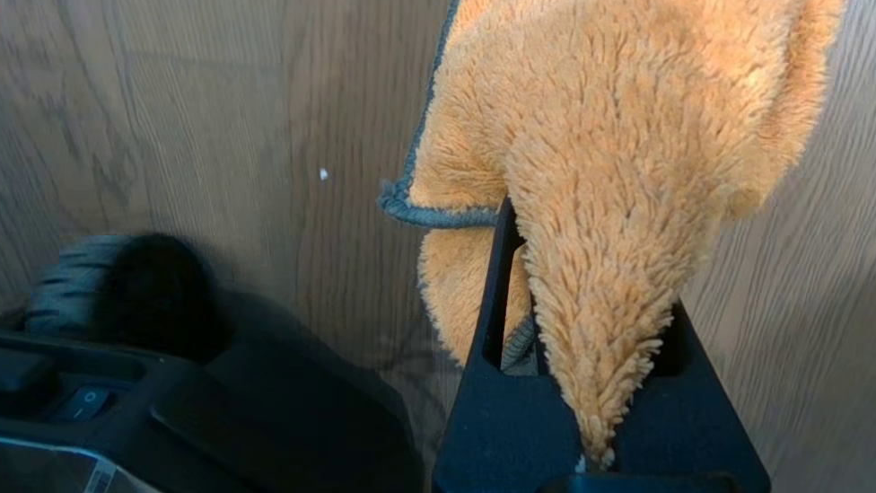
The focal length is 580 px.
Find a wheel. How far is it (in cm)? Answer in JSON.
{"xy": [126, 293], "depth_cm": 42.9}
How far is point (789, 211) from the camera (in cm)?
47.9
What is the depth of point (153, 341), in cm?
44.7
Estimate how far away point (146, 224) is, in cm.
51.6
